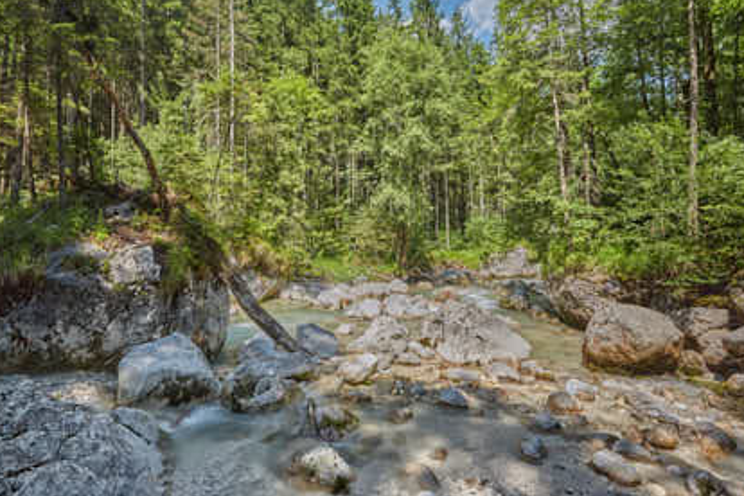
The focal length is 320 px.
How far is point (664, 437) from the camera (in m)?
3.723
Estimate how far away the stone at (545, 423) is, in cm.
415.0
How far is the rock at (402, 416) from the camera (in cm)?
442.6
